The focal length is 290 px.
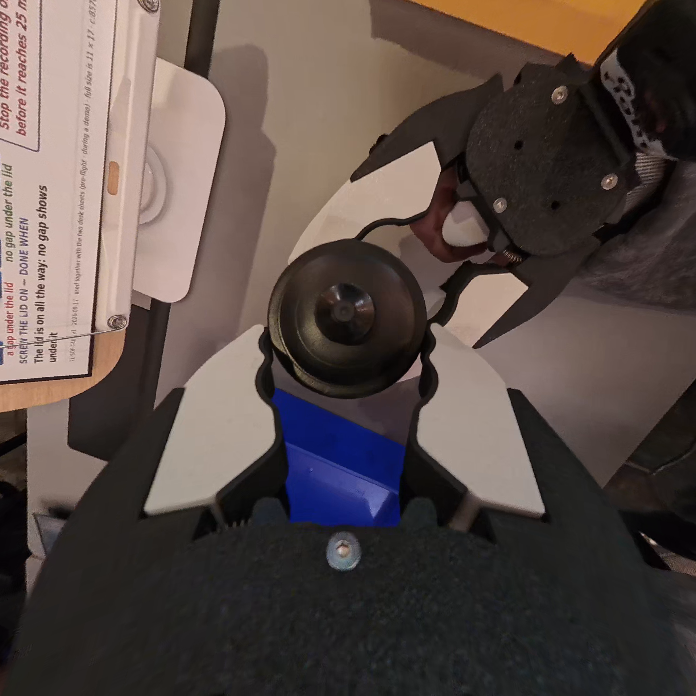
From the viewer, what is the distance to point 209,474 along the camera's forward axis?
0.07 m

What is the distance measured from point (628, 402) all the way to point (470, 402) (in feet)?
1.23

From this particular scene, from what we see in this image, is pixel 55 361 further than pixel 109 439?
No

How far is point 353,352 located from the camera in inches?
4.36

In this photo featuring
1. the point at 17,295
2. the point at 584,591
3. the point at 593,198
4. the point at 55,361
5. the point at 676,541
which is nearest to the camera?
the point at 584,591

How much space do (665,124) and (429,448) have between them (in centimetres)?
10.5

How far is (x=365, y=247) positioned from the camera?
0.11 metres

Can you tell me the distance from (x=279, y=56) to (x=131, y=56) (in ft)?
0.52

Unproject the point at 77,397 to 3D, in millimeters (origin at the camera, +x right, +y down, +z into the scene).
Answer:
(-373, 68, 403)

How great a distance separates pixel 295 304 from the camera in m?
0.11

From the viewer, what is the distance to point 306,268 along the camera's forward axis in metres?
0.11

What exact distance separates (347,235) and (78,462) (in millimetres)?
549

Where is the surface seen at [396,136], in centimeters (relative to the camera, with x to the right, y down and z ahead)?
(2.2, -9.6, 13.2)

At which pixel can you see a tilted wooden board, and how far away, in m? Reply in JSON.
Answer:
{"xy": [56, 384], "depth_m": 0.219}

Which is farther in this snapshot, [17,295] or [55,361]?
[55,361]

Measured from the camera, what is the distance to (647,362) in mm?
314

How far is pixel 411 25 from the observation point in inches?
9.83

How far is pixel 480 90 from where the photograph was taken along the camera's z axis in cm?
12.3
